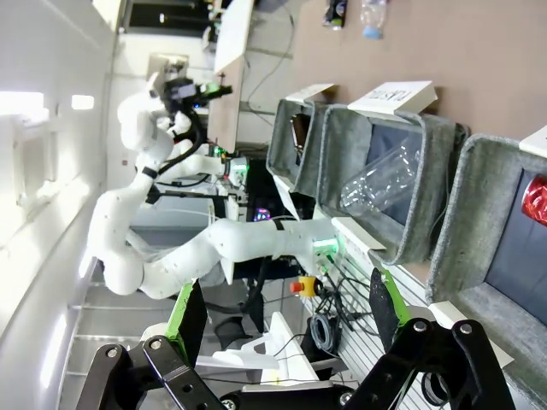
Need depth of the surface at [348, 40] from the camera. 0.674 meters
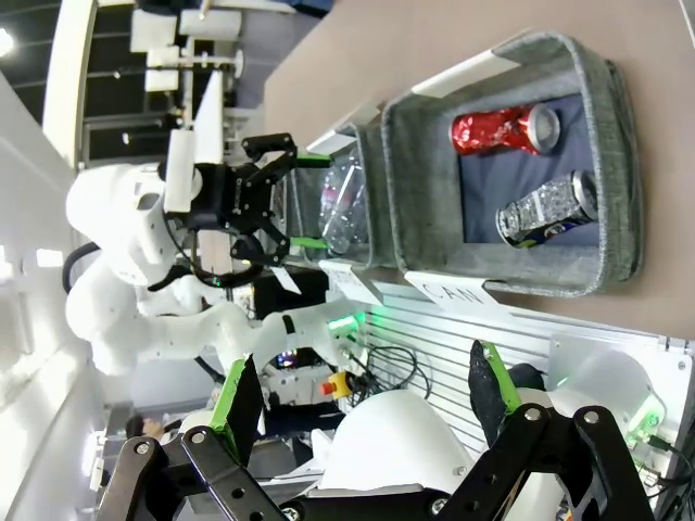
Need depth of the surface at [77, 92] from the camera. 3.944 meters
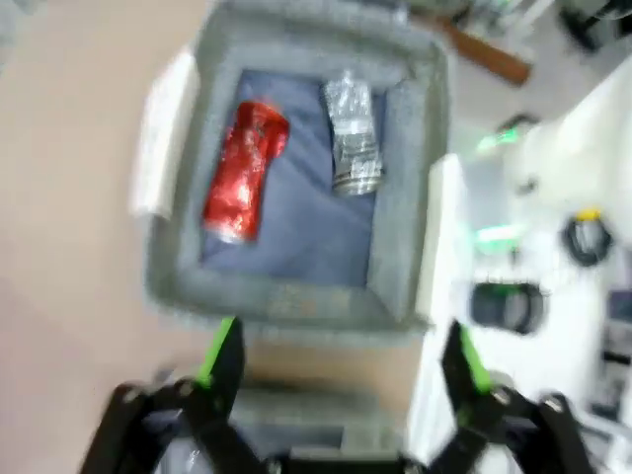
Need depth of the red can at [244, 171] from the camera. 0.292 meters
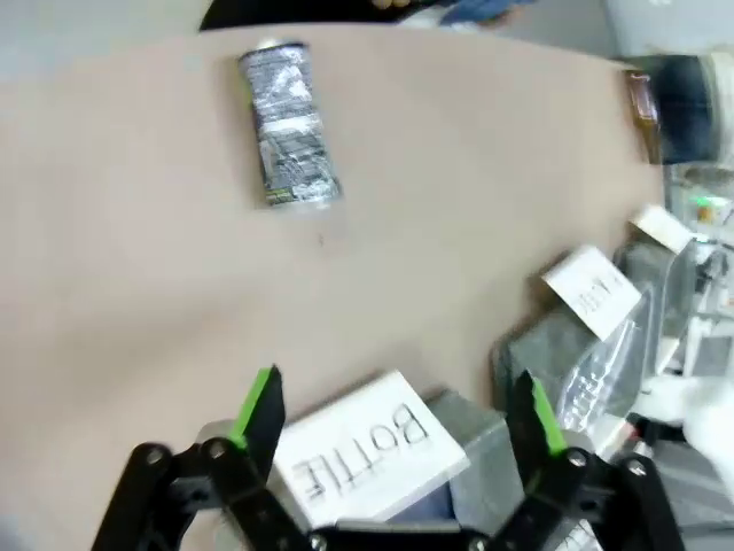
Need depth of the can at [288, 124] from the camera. 0.254 meters
